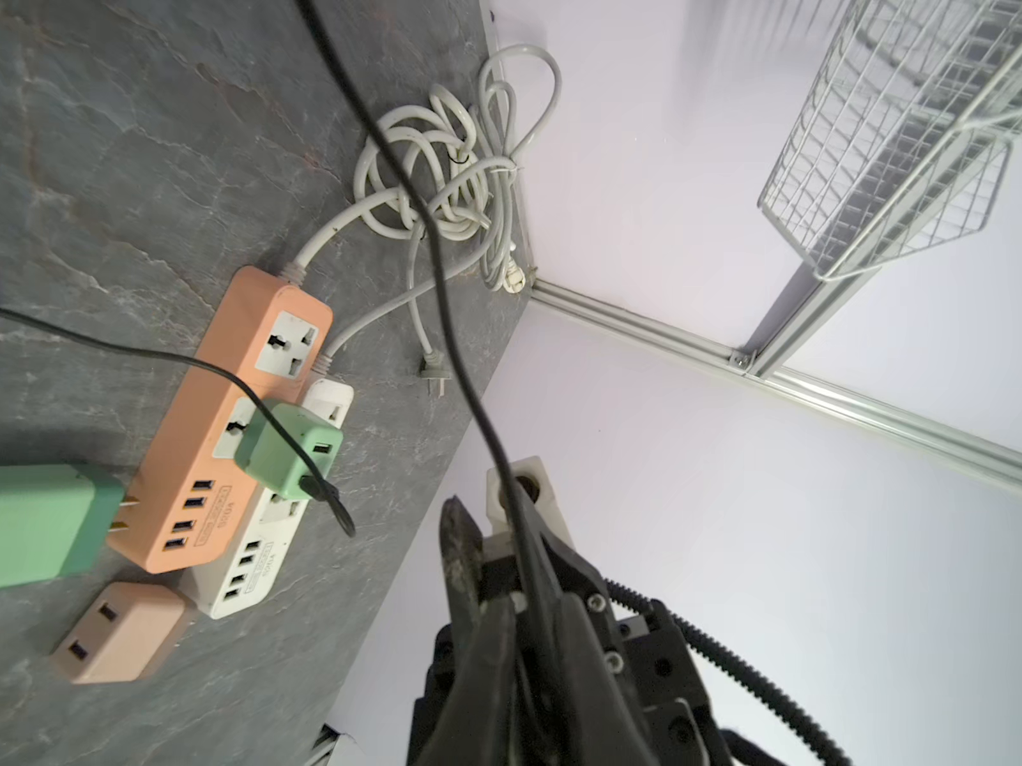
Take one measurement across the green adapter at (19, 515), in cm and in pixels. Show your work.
Real size ≈ 4.5 cm
Edge pixels: (17, 466), (22, 583)
Size in the image = √((22 − 17)² + (583 − 466)²) = 117 px
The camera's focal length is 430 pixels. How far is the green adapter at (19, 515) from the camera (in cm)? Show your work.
Depth = focal length × real size ÷ size in the image = 430 × 4.5 ÷ 117 = 16.5 cm
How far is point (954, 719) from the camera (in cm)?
56.8
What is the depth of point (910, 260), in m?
0.43
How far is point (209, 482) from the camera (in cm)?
23.9
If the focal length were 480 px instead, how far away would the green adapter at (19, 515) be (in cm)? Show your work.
Depth = focal length × real size ÷ size in the image = 480 × 4.5 ÷ 117 = 18.5 cm
